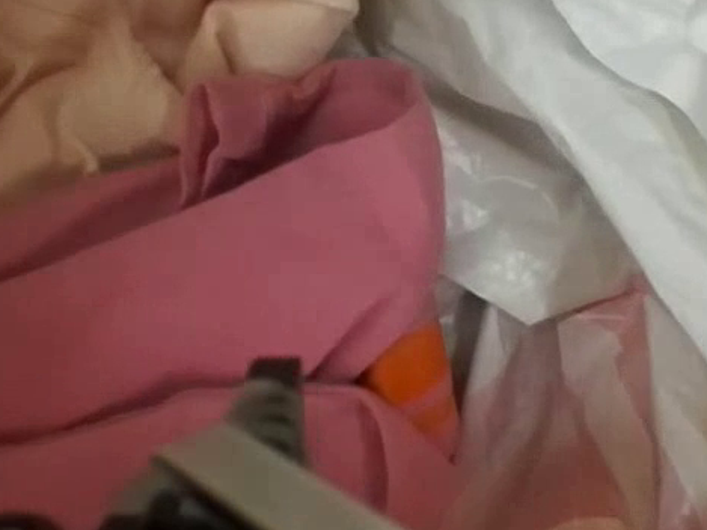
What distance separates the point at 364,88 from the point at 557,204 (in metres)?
0.070

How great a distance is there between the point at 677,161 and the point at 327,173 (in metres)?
0.087

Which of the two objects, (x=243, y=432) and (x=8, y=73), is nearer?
(x=243, y=432)

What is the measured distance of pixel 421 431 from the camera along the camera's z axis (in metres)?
0.313

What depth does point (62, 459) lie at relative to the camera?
0.284 metres

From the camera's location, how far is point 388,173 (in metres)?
0.283

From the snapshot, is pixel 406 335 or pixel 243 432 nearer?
pixel 243 432

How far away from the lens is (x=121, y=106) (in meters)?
0.289

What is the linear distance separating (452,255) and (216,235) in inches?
3.08

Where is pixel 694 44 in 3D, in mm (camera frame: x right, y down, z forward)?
(72, -47, 230)

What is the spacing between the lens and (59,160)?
0.293 m

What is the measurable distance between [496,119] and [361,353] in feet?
0.245

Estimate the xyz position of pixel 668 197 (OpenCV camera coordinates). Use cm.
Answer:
(7.2, -1.5, 24.9)

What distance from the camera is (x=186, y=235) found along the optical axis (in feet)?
0.929

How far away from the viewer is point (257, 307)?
288 mm

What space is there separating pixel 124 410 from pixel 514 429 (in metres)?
0.123

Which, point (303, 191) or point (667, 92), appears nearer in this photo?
point (667, 92)

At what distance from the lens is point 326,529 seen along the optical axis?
0.102 metres

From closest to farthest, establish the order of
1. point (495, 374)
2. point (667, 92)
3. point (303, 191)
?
1. point (667, 92)
2. point (303, 191)
3. point (495, 374)

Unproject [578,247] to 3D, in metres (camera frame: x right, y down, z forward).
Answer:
(0.066, -0.005, 0.324)

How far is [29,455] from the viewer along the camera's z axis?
0.932 ft

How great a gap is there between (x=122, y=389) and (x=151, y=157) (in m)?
0.061

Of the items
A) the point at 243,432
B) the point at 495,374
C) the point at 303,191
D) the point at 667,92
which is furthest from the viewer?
the point at 495,374
